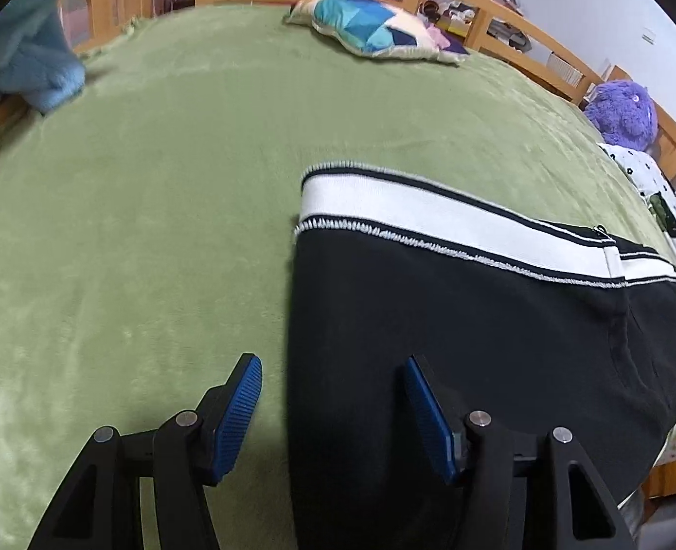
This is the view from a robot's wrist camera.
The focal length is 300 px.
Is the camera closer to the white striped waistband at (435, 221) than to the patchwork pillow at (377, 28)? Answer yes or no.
Yes
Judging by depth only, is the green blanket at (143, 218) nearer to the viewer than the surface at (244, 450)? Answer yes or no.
No
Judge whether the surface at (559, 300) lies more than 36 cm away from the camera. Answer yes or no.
No
